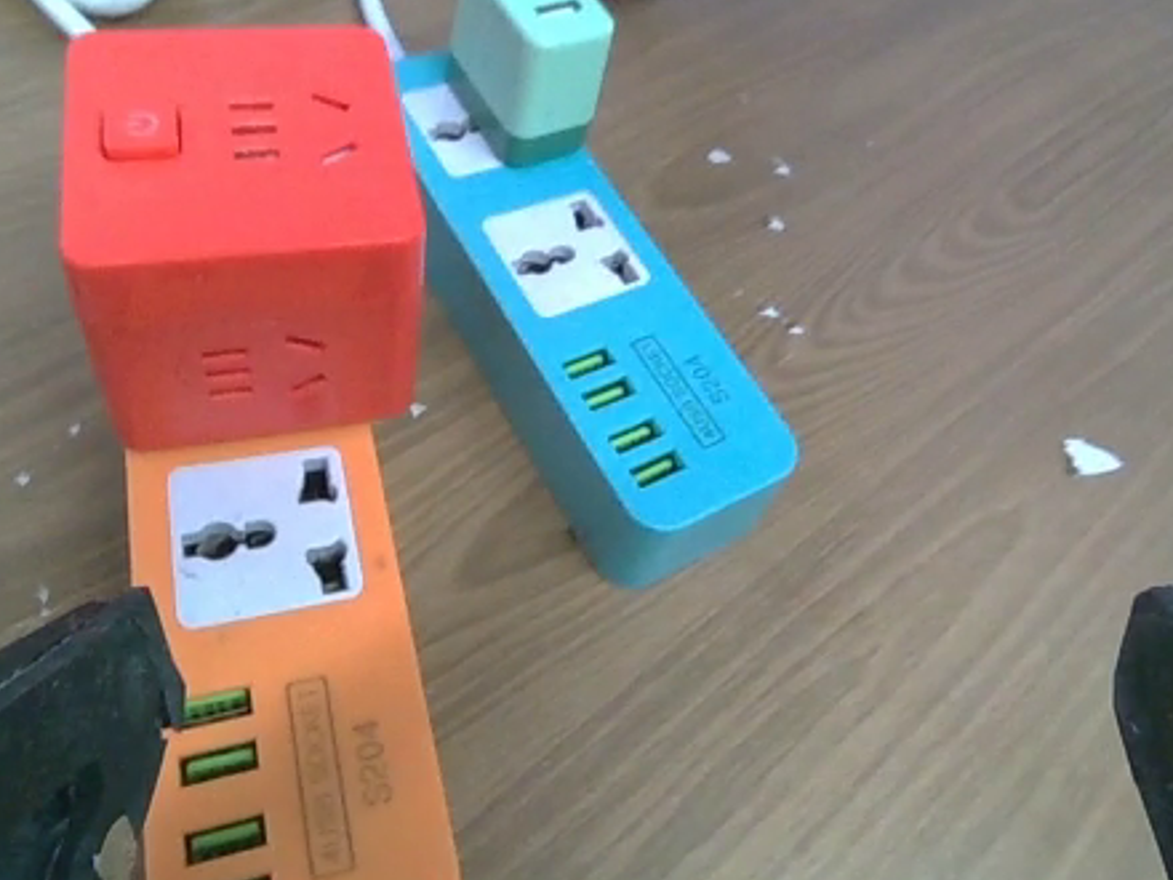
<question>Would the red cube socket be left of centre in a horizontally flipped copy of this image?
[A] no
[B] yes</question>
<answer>A</answer>
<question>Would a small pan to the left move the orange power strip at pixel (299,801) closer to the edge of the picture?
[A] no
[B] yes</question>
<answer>A</answer>
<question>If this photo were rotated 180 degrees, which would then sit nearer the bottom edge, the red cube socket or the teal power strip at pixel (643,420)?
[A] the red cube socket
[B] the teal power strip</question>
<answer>A</answer>
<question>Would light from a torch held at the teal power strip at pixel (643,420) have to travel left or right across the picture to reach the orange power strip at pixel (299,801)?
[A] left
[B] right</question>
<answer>A</answer>
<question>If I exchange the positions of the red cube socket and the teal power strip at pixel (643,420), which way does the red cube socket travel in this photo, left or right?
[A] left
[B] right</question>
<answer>B</answer>
